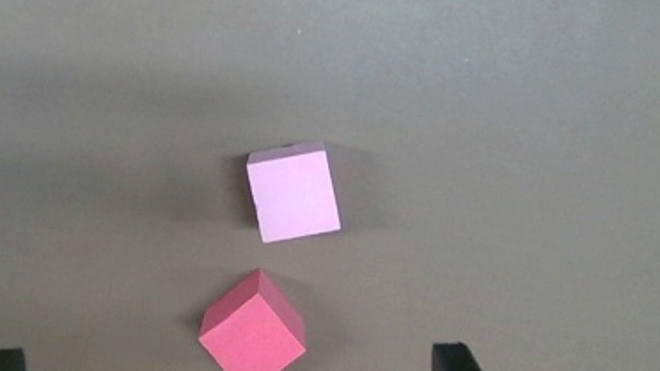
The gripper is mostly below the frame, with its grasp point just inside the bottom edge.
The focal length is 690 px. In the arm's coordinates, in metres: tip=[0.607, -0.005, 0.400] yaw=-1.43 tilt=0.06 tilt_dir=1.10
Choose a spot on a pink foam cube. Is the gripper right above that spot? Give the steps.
Pink foam cube: pixel (251, 332)
Going straight down, the gripper lands at: (282, 135)
Error right in the image ≈ -0.024 m
Error up in the image ≈ -0.142 m
Image right, in the arm's axes = (cos(yaw), sin(yaw)) = (cos(-1.43), sin(-1.43)) = (0.140, -0.990)
Image up, in the arm's axes = (-sin(yaw), cos(yaw)) = (0.990, 0.140)
Move = error right * image right + error up * image up = -0.024 * (0.140, -0.990) + (-0.142) * (0.990, 0.140) = (-0.144, 0.004) m
New position = tip + move = (0.607, -0.005) + (-0.144, 0.004) = (0.463, -0.001) m
Length of the move = sqrt((-0.144)^2 + 0.004^2) = 0.144 m
Lined up (within 0.02 m)? 0.144 >= 0.02, so no
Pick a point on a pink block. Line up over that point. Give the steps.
Pink block: pixel (291, 180)
Going straight down, the gripper lands at: (282, 135)
Error right in the image ≈ 0.009 m
Error up in the image ≈ -0.025 m
Image right, in the arm's axes = (cos(yaw), sin(yaw)) = (cos(-1.43), sin(-1.43)) = (0.140, -0.990)
Image up, in the arm's axes = (-sin(yaw), cos(yaw)) = (0.990, 0.140)
Move = error right * image right + error up * image up = 0.009 * (0.140, -0.990) + (-0.025) * (0.990, 0.140) = (-0.023, -0.012) m
New position = tip + move = (0.607, -0.005) + (-0.023, -0.012) = (0.584, -0.017) m
Length of the move = sqrt((-0.023)^2 + (-0.012)^2) = 0.026 m
Lined up already (within 0.02 m)? 0.026 >= 0.02, so no
